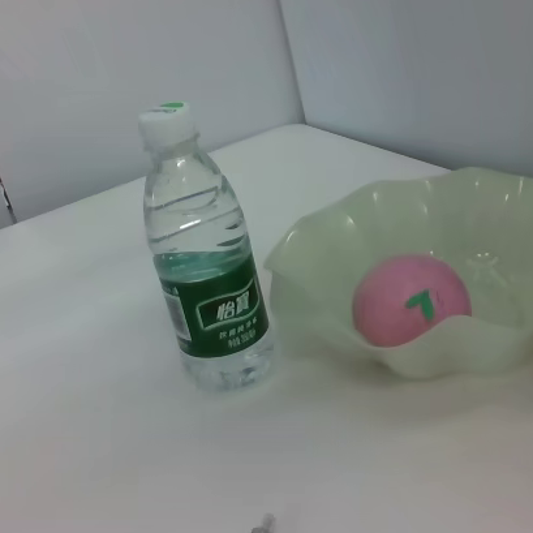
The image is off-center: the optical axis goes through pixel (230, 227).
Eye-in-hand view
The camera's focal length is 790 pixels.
### Relative to the camera, what is the 3D location of the bottle? Give three values in centimeters along the axes x right, y up, z backward.
(-1.9, -0.2, -45.1)

